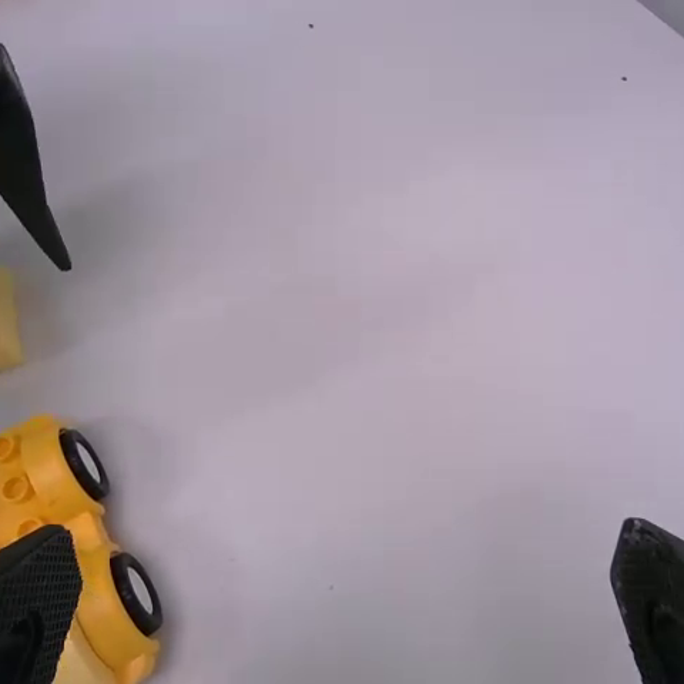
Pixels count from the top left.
From which side should air be blown at the black wheel at (136, 590) to move it away from the photo's middle, left or right?

Right.

If the black wheel at (136, 590) must end up exactly halfway across the photo, which way does it travel, right or left?

Right.

